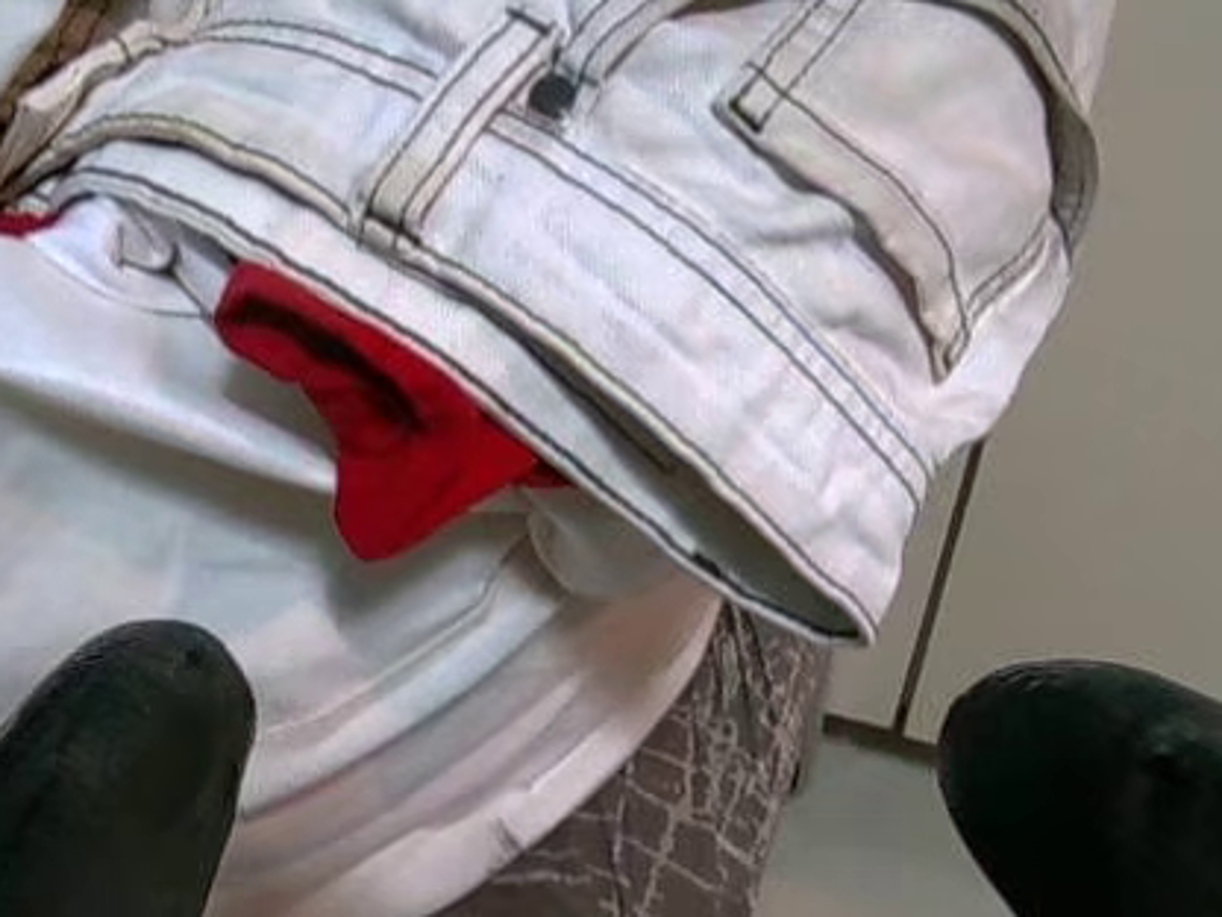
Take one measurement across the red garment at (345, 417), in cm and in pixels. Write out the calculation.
True size ≈ 5.4 cm
Edge pixels: (219, 308), (459, 515)
Size in the image = √((459 − 219)² + (515 − 308)²) = 317 px
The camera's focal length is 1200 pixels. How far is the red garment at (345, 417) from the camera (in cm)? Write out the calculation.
Depth = focal length × true size ÷ size in the image = 1200 × 5.4 ÷ 317 = 20.4 cm
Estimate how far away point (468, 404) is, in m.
0.21
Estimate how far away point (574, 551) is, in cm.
27.4
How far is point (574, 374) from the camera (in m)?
0.20
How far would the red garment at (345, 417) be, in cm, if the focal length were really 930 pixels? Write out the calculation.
Depth = focal length × true size ÷ size in the image = 930 × 5.4 ÷ 317 = 15.8 cm
